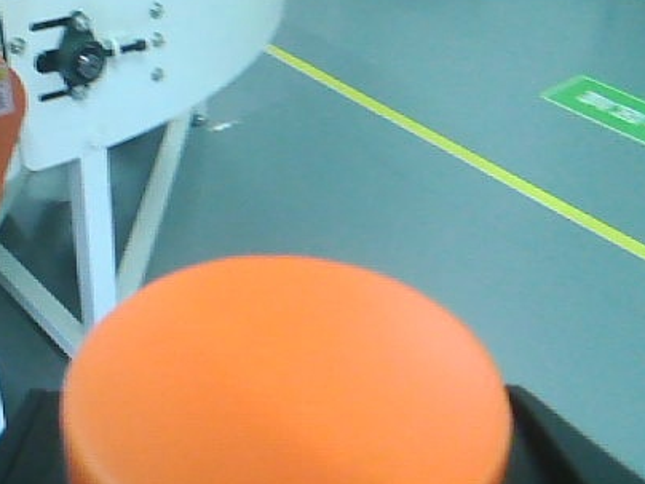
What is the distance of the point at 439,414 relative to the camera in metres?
0.078

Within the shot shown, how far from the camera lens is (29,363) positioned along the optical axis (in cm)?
145.6

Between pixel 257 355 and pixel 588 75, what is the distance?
2.933m

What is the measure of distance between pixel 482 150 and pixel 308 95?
1.874 feet

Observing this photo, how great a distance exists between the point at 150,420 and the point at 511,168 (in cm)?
226.1

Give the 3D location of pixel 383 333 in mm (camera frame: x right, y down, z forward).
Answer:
(7, 10, 84)

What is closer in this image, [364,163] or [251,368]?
[251,368]

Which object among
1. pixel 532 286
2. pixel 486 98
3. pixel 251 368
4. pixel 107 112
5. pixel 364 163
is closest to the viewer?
pixel 251 368

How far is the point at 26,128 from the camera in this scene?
0.920 m

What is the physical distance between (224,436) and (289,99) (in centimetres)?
242.2

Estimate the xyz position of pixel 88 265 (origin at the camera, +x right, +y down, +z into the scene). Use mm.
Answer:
(-339, 35, 1130)

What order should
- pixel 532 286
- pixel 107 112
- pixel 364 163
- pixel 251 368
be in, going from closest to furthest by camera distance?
pixel 251 368 < pixel 107 112 < pixel 532 286 < pixel 364 163

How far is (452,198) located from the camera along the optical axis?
2.101m

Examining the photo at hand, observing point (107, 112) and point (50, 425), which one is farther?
point (107, 112)

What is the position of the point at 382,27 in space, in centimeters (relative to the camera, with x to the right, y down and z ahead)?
(22.3, -79.9, 296.0)

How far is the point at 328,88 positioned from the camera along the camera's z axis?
253.6cm

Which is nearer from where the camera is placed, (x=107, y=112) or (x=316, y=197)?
(x=107, y=112)

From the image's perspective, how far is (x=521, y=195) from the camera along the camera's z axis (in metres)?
2.151

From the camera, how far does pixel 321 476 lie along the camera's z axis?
0.235ft

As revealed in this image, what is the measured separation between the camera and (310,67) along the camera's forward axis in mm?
2656

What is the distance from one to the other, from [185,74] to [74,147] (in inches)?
7.70

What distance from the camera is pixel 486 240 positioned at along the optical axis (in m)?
1.971

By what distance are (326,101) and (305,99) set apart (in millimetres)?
65
